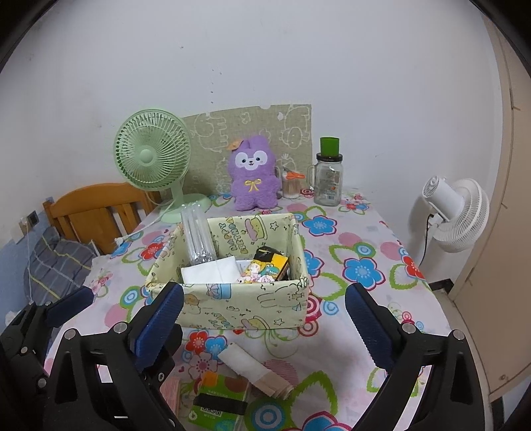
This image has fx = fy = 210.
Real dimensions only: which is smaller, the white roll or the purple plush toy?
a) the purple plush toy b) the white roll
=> b)
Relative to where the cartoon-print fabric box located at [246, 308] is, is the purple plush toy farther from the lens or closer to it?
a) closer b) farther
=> b)
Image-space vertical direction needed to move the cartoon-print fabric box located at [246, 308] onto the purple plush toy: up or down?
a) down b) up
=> b)
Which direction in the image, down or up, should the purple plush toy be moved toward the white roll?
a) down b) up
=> a)
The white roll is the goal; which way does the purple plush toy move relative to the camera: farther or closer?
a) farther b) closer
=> b)
